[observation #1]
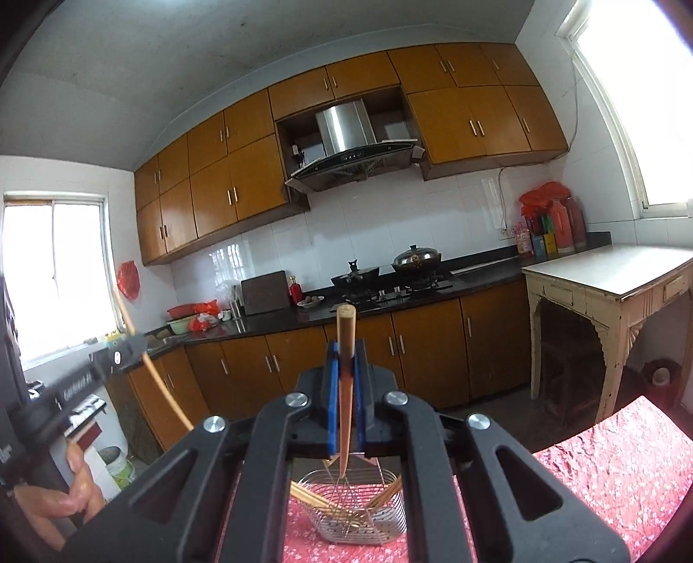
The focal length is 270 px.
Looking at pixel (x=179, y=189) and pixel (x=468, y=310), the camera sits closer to pixel (x=468, y=310).
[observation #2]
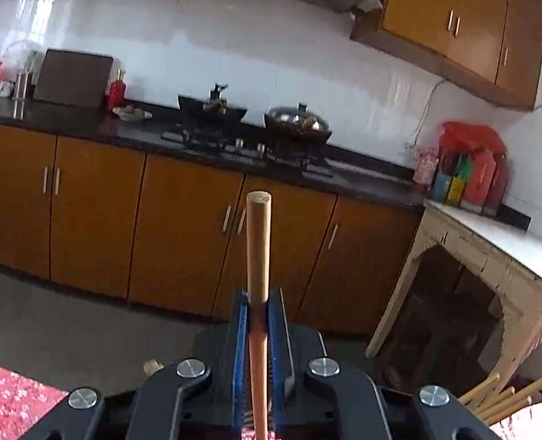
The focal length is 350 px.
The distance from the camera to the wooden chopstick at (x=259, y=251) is 0.1 metres.
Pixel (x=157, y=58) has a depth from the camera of 1.6 metres.
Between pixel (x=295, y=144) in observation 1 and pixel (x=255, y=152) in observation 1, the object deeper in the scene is pixel (x=295, y=144) in observation 1.
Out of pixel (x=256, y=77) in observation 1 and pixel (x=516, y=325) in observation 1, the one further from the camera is pixel (x=256, y=77) in observation 1.
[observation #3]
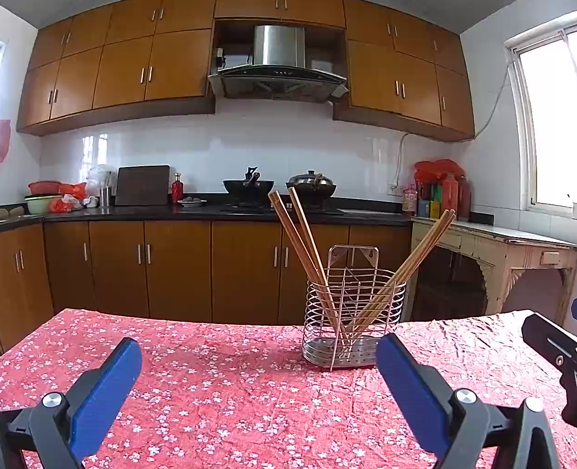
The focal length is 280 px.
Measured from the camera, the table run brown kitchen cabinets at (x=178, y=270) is 1.4 metres away.
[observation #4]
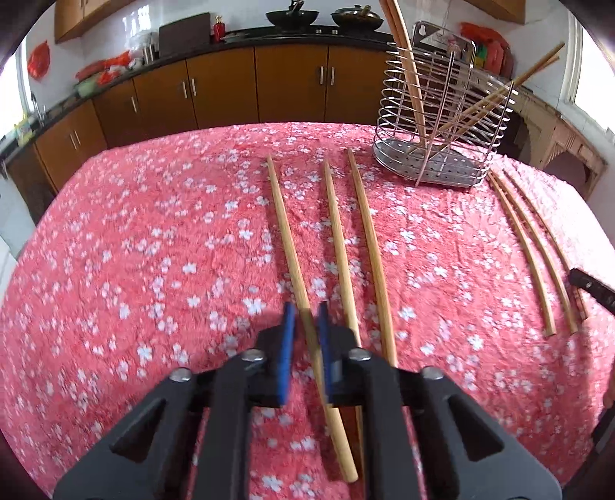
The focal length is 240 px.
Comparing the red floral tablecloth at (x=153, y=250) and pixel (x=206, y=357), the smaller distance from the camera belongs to pixel (x=206, y=357).
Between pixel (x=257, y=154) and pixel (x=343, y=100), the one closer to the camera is pixel (x=257, y=154).
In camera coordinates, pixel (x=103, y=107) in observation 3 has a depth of 1.4 metres.
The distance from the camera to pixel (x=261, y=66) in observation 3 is 1.5 metres.
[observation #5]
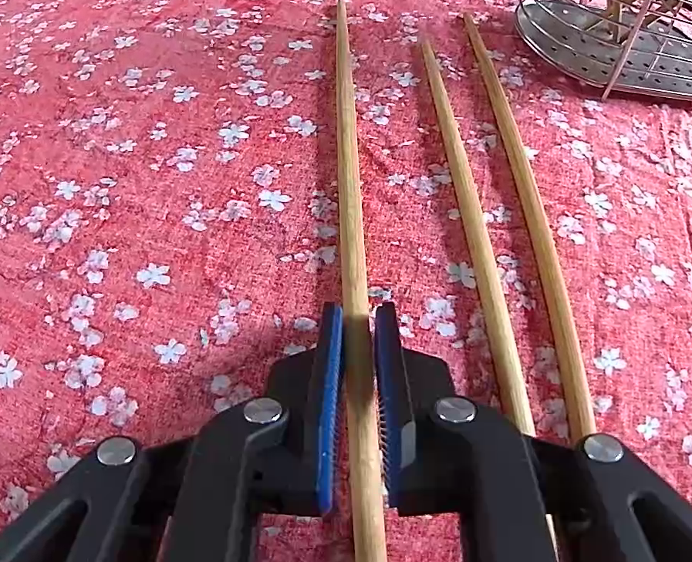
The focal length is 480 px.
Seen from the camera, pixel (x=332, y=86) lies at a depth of 0.2 metres.
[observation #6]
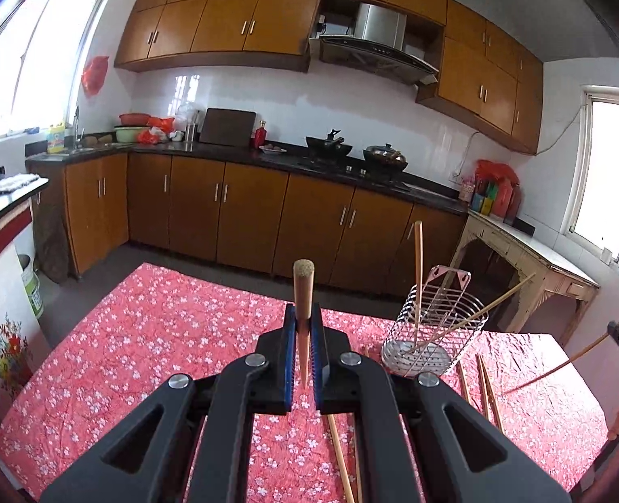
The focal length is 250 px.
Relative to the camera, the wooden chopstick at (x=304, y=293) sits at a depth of 0.1 metres.
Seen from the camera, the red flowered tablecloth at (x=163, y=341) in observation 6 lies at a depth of 0.3 metres.
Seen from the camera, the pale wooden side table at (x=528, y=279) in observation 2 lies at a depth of 0.8 metres.
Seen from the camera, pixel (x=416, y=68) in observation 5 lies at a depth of 0.2 metres.
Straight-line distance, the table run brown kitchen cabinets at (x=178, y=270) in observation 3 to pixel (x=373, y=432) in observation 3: 1.4 metres.
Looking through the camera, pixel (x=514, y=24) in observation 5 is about 0.2 metres away.
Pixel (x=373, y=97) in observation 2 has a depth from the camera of 1.8 metres.
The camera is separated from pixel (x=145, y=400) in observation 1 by 1.2 metres.
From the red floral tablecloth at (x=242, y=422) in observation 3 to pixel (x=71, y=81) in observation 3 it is 2.2 metres.
